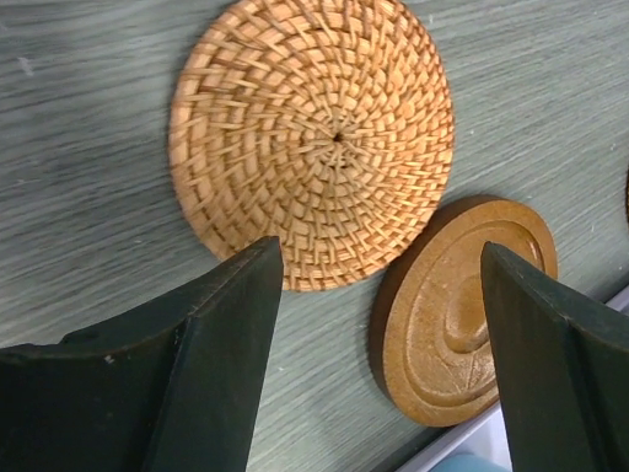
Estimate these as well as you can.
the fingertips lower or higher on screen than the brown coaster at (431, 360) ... Higher.
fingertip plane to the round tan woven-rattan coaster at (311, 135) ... 3.3 cm.
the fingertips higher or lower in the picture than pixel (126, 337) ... Higher.
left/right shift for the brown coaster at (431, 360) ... Right by 2.2 cm.
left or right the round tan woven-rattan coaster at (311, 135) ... Left.
